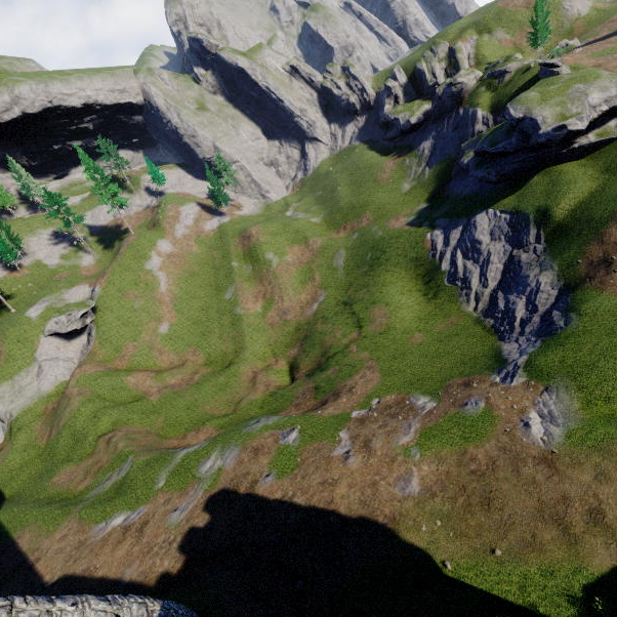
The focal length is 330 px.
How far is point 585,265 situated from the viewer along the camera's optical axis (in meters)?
25.9

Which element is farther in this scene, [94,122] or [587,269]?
[94,122]

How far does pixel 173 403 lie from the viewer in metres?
39.8

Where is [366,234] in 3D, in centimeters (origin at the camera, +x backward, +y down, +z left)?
(-5090, -1167, -911)

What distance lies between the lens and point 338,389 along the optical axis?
3188cm

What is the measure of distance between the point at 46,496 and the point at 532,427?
4016 cm

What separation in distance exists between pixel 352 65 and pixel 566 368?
75408 millimetres

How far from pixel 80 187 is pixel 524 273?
288ft

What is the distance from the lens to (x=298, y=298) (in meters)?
50.5

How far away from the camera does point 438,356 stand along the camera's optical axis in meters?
30.4

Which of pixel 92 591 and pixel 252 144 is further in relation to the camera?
pixel 252 144

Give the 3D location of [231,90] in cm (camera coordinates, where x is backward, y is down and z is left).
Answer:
(-7749, -5191, 1833)

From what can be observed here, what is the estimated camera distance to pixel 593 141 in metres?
30.8

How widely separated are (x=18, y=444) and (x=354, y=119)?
3128 inches

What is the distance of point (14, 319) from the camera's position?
5077 cm

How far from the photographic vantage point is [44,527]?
87.1ft

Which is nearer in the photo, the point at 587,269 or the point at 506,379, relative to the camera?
the point at 506,379

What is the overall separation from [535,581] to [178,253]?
6225cm

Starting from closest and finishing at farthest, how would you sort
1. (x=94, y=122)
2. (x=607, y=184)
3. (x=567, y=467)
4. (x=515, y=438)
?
(x=567, y=467)
(x=515, y=438)
(x=607, y=184)
(x=94, y=122)

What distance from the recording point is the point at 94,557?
895 inches

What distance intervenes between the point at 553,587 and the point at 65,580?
2779 centimetres

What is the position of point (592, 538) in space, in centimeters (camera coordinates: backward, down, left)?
(-1325, 934, -1157)

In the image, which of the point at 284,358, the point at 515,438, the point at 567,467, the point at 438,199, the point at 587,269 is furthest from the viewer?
the point at 438,199
